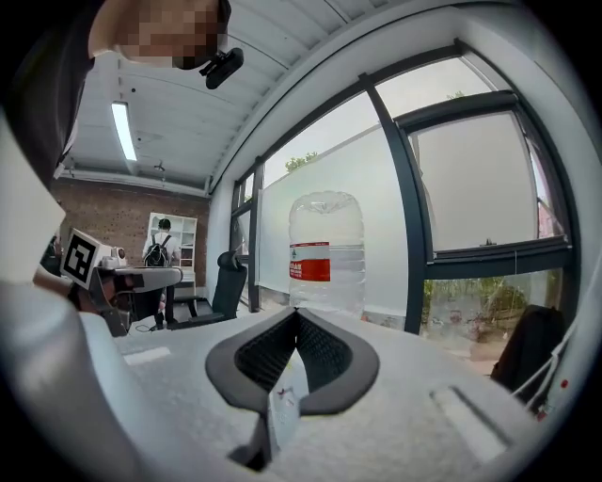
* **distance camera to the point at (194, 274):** 253 centimeters
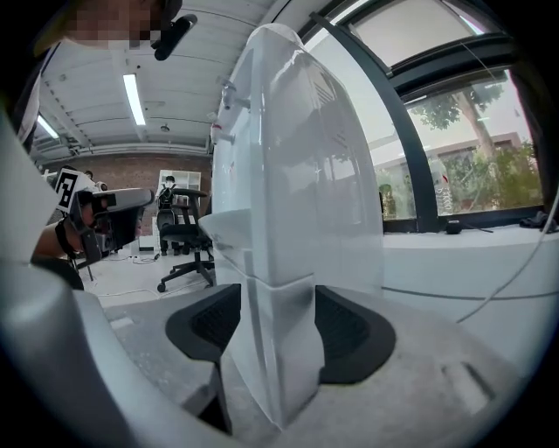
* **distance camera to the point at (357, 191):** 15 centimeters
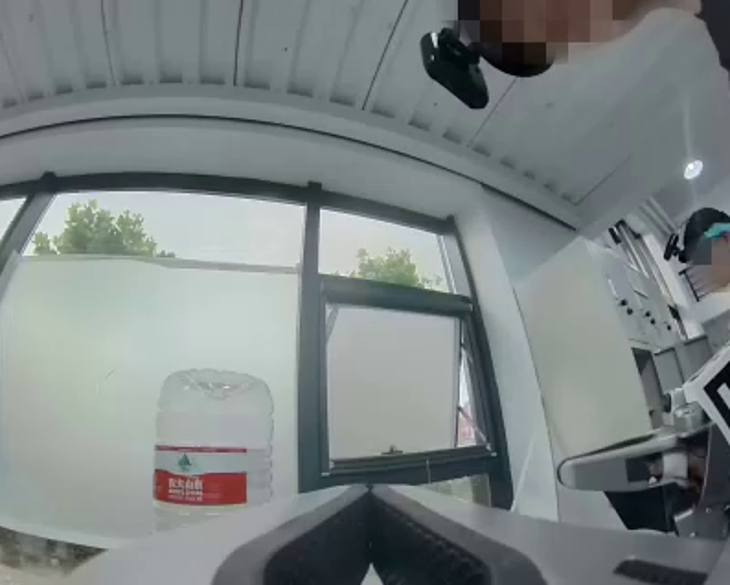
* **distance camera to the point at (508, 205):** 176 centimeters
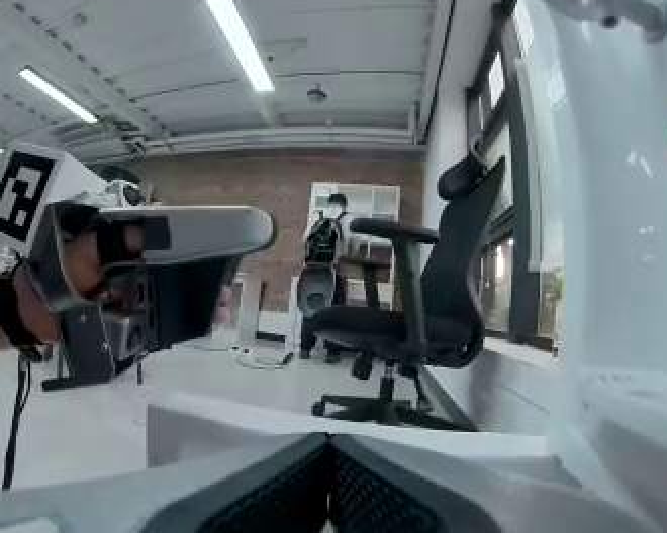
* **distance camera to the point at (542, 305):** 126 centimeters
